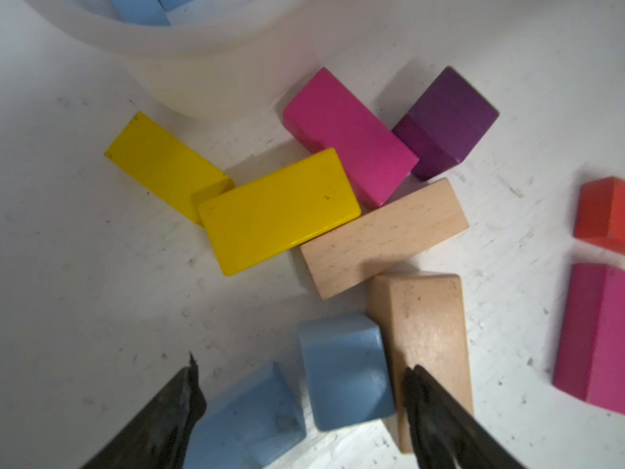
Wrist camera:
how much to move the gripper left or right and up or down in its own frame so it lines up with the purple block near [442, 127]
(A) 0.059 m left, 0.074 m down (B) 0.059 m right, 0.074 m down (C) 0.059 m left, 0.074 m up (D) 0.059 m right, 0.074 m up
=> D
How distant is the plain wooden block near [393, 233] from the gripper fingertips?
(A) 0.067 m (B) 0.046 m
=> A
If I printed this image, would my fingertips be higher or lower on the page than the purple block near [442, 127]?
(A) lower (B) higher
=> A
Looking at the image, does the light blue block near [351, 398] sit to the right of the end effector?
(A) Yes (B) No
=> A
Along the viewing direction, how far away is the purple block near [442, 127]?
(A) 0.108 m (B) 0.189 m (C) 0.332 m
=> A
